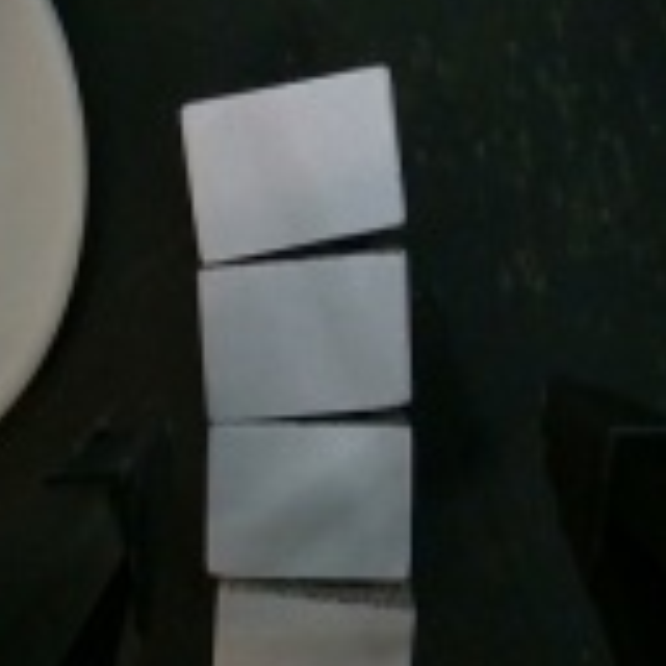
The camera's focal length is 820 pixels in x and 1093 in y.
* **the point at x=117, y=137 camera distance (metres):** 0.195
* **camera proximity the point at x=80, y=215 vs the point at x=59, y=554:** point at x=59, y=554
* **depth to the point at x=39, y=361 (metres):** 0.187
* **camera range to the point at x=153, y=132 (metres):** 0.195
* **the point at x=59, y=554 ↔ the point at x=517, y=647 distance (metres):** 0.137
